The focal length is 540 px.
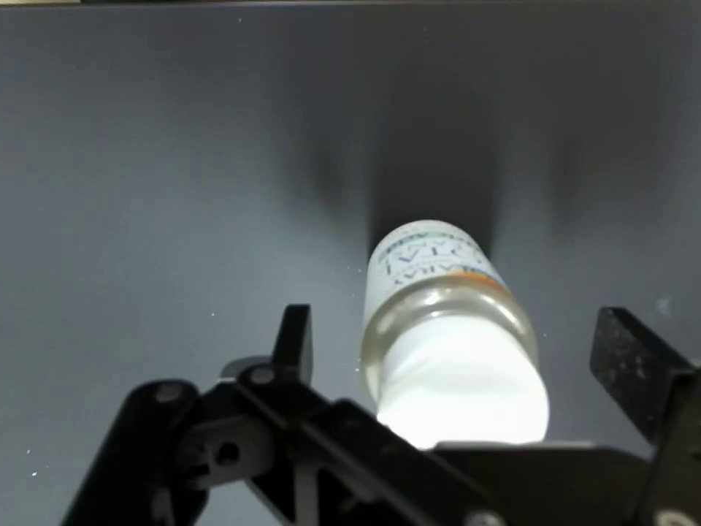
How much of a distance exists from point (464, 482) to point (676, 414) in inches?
1.82

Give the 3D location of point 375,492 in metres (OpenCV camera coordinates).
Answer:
(0.004, 0.033, 0.077)

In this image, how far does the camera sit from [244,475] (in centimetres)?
11.6

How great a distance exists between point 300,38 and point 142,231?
0.103 meters

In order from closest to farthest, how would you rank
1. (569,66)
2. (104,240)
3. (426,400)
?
(426,400)
(569,66)
(104,240)

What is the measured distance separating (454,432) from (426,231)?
8.8 centimetres

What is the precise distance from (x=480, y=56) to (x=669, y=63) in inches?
2.75

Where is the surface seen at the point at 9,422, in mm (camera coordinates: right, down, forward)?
(-164, 77, 259)

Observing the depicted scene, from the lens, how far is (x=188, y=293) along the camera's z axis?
0.770 feet

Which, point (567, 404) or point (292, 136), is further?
point (567, 404)

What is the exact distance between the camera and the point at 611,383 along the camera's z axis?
5.85 inches

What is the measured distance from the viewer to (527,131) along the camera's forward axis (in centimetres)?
20.7

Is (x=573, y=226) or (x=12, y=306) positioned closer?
(x=573, y=226)

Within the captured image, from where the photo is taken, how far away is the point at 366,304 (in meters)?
0.175

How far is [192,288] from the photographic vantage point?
0.234 metres

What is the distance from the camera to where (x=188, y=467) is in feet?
0.350

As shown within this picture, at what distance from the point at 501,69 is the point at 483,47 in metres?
0.011

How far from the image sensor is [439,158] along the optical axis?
0.212m

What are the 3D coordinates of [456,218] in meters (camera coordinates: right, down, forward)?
(0.043, -0.018, 0.218)

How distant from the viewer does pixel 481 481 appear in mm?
86

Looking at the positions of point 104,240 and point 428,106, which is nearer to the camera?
point 428,106

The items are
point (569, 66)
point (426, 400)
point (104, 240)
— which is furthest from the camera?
point (104, 240)

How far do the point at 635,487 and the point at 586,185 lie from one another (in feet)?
0.500
